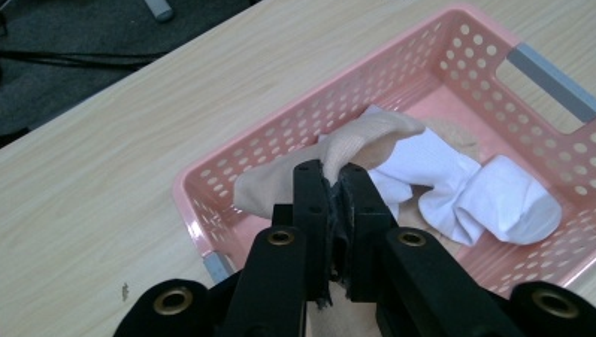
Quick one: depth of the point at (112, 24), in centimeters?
128.7 cm

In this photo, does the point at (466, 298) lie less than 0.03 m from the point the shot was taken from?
no

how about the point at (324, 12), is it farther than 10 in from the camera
yes

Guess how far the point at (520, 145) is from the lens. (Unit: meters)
0.301 m

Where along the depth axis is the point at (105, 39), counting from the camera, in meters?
1.263 m

